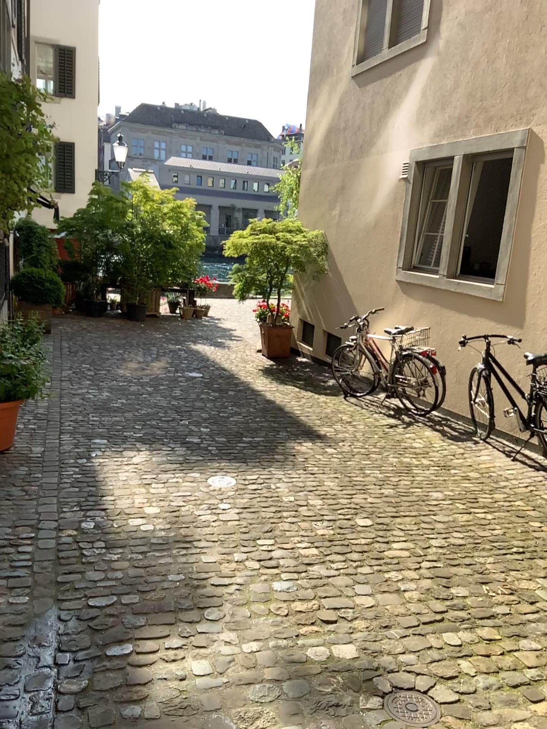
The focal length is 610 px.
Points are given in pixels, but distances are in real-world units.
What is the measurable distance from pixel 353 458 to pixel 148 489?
1680 mm

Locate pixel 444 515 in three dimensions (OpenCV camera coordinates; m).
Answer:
(1.03, 0.93, 3.70)

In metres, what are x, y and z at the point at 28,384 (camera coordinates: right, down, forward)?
(-1.81, 0.16, 4.47)

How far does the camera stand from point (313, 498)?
3.85m

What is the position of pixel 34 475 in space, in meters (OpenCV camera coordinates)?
(-1.54, 0.73, 3.89)

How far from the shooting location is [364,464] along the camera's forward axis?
4582 millimetres

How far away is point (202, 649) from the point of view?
227cm

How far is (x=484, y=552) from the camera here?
128 inches

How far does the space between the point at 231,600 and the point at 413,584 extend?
2.88 ft

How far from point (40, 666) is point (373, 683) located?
1.17 m

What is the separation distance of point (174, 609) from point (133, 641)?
25 cm

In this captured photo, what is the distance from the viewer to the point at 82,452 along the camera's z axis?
173 inches

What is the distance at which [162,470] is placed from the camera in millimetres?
4168

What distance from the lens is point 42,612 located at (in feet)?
7.97

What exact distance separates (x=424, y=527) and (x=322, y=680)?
1.55m

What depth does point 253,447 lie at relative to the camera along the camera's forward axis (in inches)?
194

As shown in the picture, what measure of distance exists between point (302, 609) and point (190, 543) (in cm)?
75

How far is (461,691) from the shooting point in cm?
213
